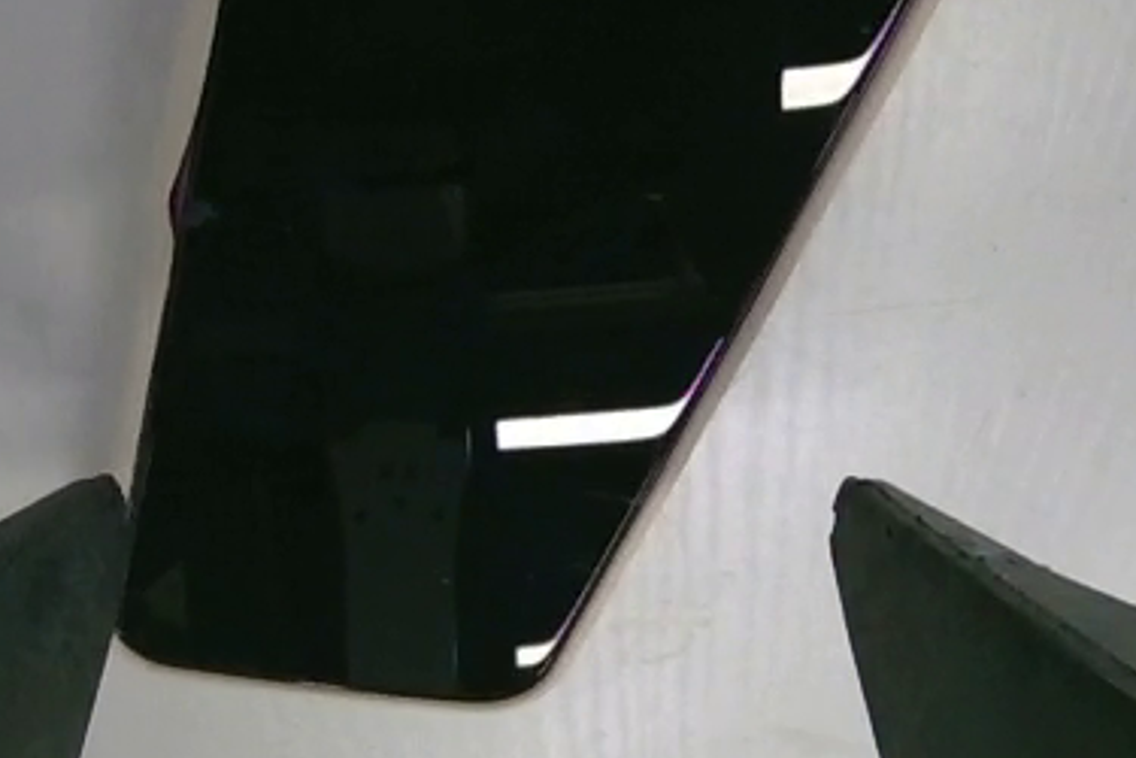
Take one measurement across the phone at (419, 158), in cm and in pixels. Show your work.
Actual size ≈ 7.4 cm
Edge pixels: (195, 122), (804, 222)
Apparent size = sqrt((804 - 195)^2 + (222 - 122)^2) = 617 px
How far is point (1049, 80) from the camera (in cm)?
14.7
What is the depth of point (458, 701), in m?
0.203
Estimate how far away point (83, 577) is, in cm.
13.4
